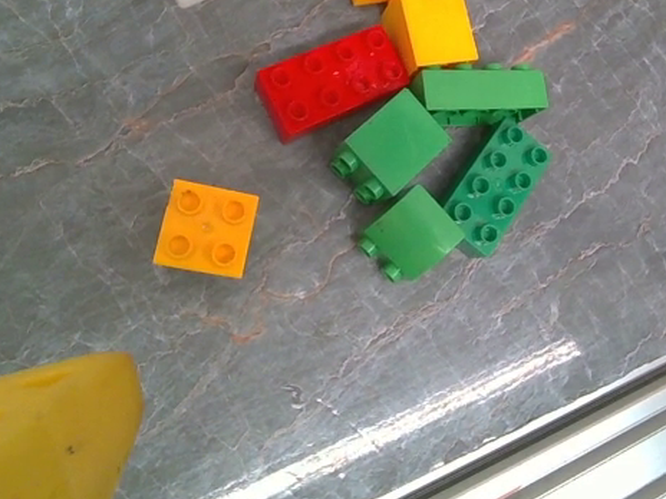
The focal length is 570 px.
Operator: Hit the orange block @ (205, 231) sideways toward the nearest side edge of the frame. Which way is that, right or left?
[A] right
[B] left
Robot: B
Operator: Would the orange block @ (205, 231) sit on the right once the photo is rotated through 180 degrees?
[A] yes
[B] no
Robot: A
Operator: To drag a selection box from the center of the orange block @ (205, 231) to the center of the green brick @ (401, 139) in top-origin pixel coordinates, would the y displacement be negative or positive?
[A] negative
[B] positive
Robot: A
